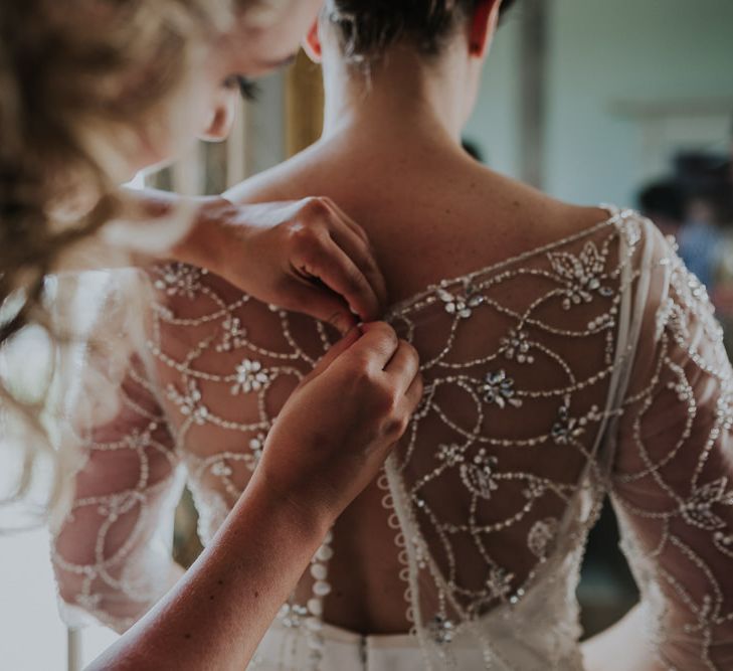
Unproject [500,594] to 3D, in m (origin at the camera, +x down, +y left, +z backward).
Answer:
(0.30, -0.15, -0.90)

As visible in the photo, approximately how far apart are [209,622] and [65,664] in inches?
63.0

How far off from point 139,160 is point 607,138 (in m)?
5.57

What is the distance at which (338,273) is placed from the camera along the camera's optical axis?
2.37ft

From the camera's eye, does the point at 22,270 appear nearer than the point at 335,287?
Yes

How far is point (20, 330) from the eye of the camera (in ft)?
1.98

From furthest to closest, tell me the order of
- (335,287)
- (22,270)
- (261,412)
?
(261,412)
(335,287)
(22,270)

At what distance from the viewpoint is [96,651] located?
208 cm

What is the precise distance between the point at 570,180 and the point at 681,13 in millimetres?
1403

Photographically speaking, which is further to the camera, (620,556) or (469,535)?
(620,556)

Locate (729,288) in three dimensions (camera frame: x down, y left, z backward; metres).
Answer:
(-0.27, -2.05, -4.40)

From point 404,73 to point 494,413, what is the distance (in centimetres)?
40

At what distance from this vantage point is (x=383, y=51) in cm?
88

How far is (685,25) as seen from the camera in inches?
219

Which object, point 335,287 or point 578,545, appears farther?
point 578,545

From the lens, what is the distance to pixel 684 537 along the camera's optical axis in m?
0.89

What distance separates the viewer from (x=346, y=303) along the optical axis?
775mm

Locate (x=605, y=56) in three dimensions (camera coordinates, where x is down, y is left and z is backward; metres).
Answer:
(-1.98, -1.70, -5.55)

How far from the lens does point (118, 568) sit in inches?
42.4

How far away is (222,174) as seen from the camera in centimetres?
246

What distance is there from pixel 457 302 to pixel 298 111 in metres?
1.58

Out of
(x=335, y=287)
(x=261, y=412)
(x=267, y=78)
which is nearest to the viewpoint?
(x=335, y=287)

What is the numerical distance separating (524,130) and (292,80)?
364cm
